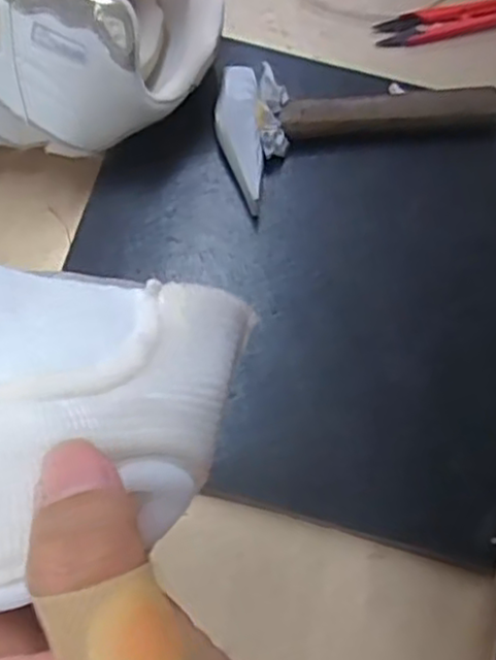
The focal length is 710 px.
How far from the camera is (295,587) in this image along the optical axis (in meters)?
0.429

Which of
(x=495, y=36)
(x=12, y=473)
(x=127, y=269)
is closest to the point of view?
(x=12, y=473)

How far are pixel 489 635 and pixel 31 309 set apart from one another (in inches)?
14.83

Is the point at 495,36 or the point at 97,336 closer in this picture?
the point at 97,336

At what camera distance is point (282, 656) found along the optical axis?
0.417 metres

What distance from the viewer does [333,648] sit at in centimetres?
42.1

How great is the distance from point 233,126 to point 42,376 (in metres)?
0.355

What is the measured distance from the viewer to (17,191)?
50.6cm

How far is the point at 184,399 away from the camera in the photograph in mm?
173

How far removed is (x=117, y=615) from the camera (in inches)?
4.55

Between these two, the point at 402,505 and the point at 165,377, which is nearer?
the point at 165,377

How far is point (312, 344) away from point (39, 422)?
315 millimetres

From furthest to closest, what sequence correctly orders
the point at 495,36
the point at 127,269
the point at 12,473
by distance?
the point at 495,36 > the point at 127,269 > the point at 12,473

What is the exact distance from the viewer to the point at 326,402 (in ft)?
1.438

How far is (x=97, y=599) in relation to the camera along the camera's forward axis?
11.6cm

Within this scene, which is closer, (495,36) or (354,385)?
(354,385)

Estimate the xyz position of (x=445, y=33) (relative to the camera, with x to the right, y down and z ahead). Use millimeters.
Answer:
(145, -217, 544)

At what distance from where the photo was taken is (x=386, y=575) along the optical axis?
435 millimetres

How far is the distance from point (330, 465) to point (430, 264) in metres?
0.148

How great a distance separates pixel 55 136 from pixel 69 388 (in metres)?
0.328

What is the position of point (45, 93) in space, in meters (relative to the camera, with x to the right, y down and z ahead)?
(-0.120, -0.140, 0.428)

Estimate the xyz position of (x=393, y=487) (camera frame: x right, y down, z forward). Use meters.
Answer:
(0.087, 0.094, 0.425)

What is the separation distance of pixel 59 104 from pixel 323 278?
0.639 feet
